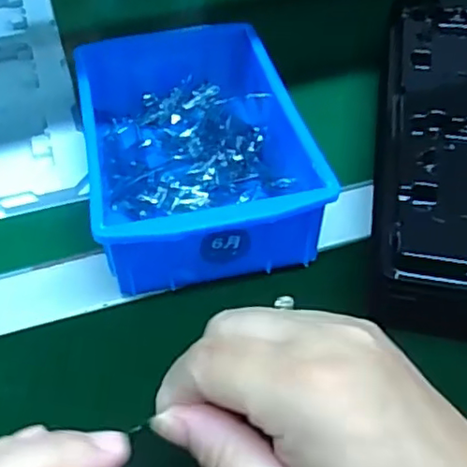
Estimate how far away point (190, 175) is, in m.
0.379
